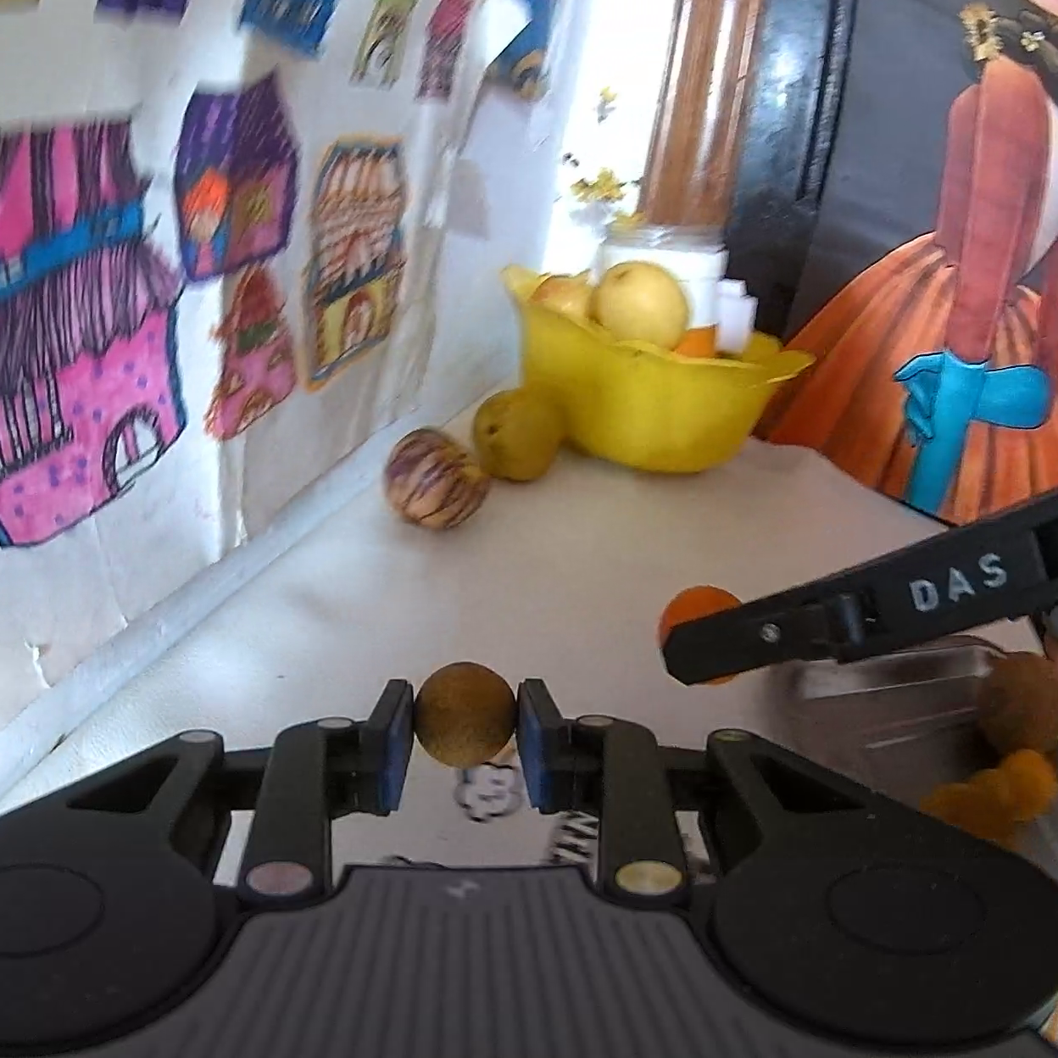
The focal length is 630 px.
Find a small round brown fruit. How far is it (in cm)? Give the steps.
Position in the image: (464, 715)
Opposite edges: (464, 662), (464, 768)
Apparent size = 768 − 662 = 106 px
True size ≈ 2.4 cm
Depth = focal length × true size / apparent size = 630 × 2.4 / 106 = 14.3 cm
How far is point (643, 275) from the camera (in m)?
0.306
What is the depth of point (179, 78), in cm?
12.2
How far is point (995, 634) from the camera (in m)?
0.319
